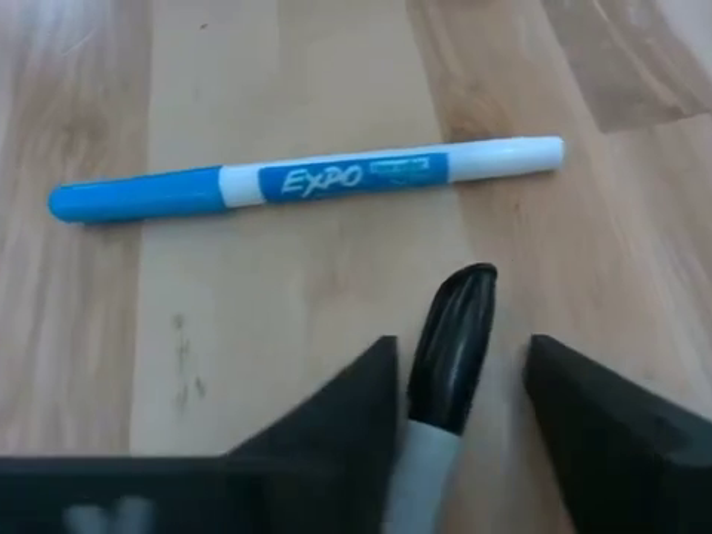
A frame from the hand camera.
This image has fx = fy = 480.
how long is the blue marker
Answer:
106 mm
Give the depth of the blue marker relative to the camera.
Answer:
96 mm
